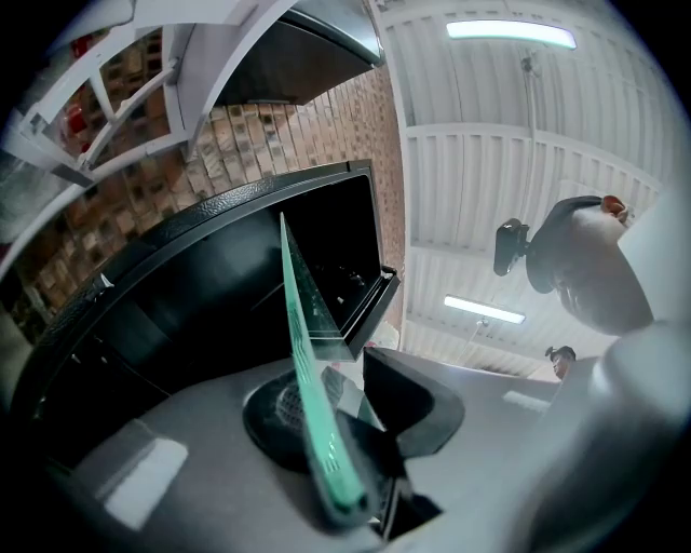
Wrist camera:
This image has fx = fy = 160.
depth at the spot at (436, 261) (feet) = 8
the spot at (455, 246) camera distance (feet) = 7
depth reading for the spot at (449, 268) (feet) = 7
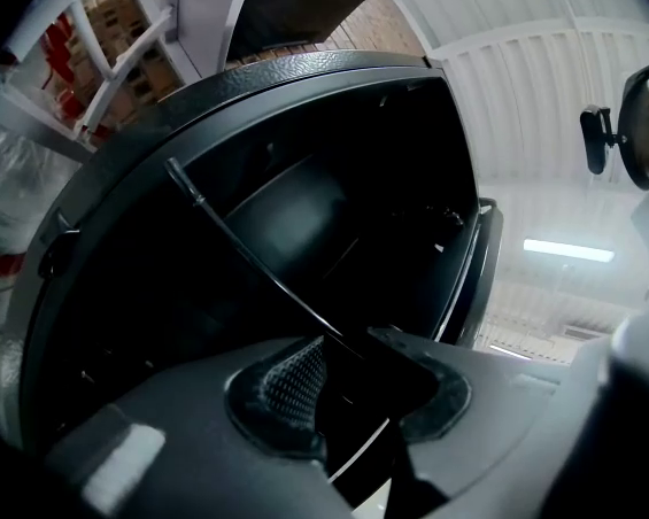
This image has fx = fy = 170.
depth at the spot at (491, 335) (feet) = 10
